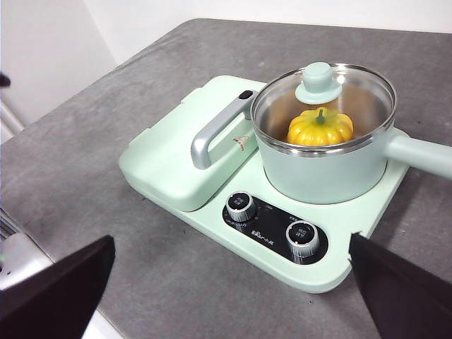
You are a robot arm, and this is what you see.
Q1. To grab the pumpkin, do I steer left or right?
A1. Right for the pumpkin.

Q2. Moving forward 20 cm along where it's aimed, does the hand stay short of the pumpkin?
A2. yes

